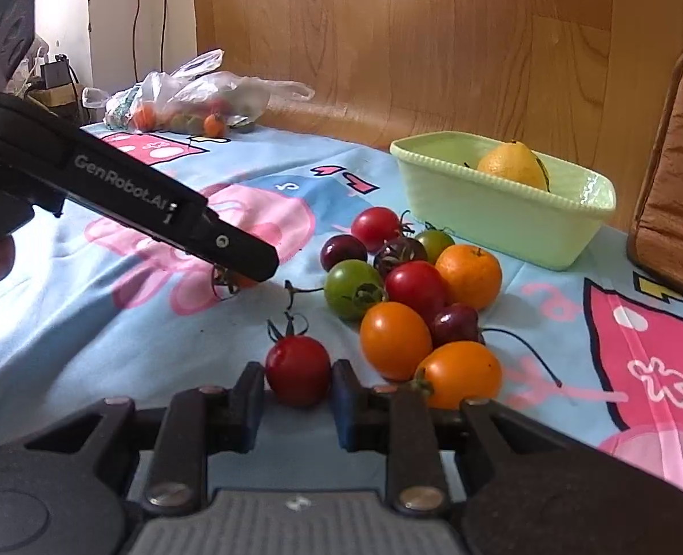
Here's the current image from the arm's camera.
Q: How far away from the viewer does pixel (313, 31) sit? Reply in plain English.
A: About 53.4 cm from the camera.
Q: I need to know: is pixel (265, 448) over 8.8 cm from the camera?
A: Yes
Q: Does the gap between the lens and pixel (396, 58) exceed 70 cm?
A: No
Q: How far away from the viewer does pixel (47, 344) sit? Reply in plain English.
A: Looks like 16.8 cm.
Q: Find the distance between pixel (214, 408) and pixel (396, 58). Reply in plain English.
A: approx 50.3 cm
